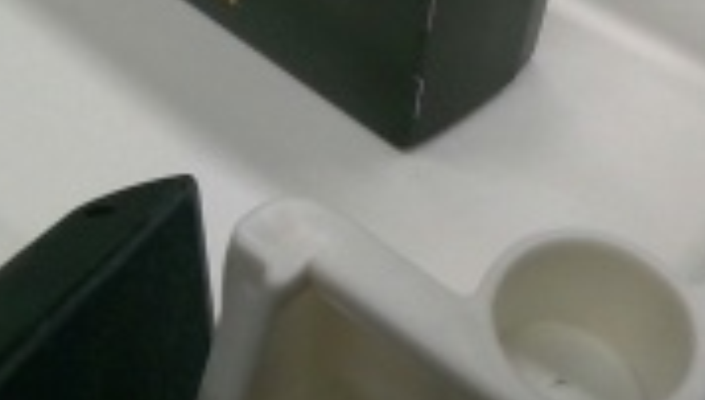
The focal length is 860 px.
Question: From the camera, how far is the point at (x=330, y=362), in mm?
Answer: Maybe 86 millimeters.

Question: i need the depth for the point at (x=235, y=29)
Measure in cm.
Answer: About 20 centimeters.

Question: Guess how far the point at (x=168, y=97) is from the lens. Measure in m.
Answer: Somewhere near 0.19 meters.

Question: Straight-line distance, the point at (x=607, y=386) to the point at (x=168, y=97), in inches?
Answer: They're about 5 inches apart.

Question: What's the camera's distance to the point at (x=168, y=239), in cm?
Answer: Its depth is about 8 centimeters.

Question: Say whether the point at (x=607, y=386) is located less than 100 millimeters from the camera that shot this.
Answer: Yep.

